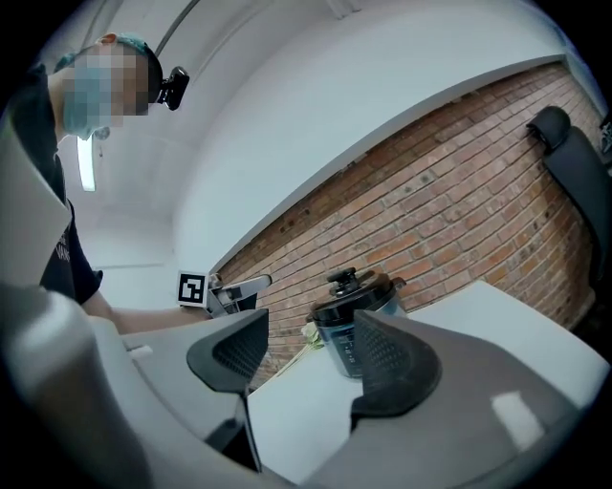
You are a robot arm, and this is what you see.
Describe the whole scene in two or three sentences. A wide fisheye view looks past a gripper's dark jaws toward a white table holding a dark container with a black lid. A person in a face mask and dark shirt stands at the left, near a black-and-white square marker. Behind the table is a brick wall with a white surface above it, and a black chair is at the right.
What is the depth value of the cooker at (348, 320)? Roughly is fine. 0.30m
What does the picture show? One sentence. A fisheye view past two dark gripper jaws shows a black-lidded container on a white table, with a masked person at the left.
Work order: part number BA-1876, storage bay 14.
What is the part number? BA-1876
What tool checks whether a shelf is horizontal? A spirit level
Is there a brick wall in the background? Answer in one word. Yes
